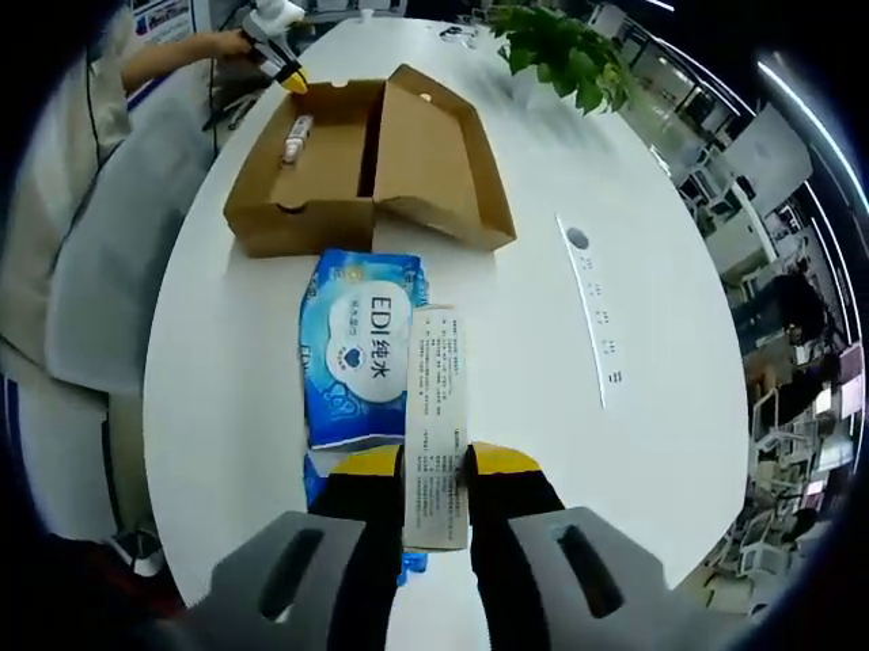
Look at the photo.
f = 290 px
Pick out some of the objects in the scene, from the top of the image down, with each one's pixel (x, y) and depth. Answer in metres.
1. white tube: [296, 139], 0.326 m
2. brown cardboard box: [406, 145], 0.289 m
3. blue wet wipes pack: [356, 309], 0.250 m

